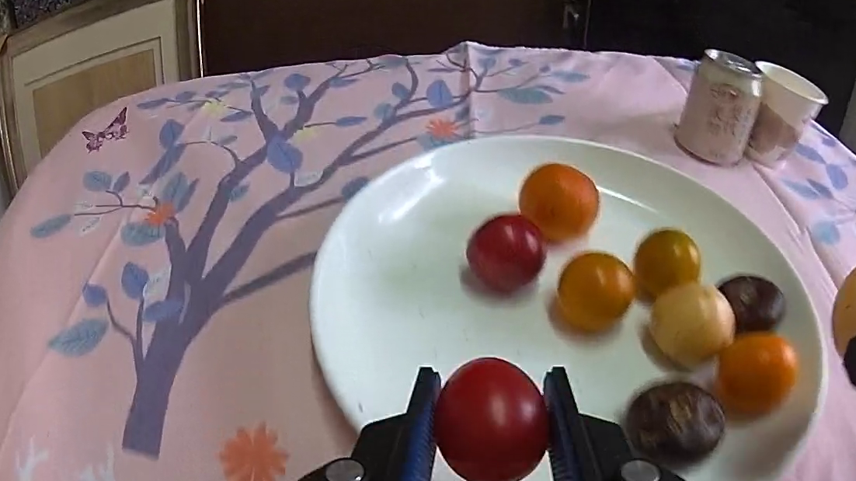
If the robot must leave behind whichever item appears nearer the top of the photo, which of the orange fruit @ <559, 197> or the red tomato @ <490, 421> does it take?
the red tomato
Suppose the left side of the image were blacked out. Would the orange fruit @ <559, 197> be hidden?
no
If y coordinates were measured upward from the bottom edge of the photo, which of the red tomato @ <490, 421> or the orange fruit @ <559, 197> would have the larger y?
the orange fruit
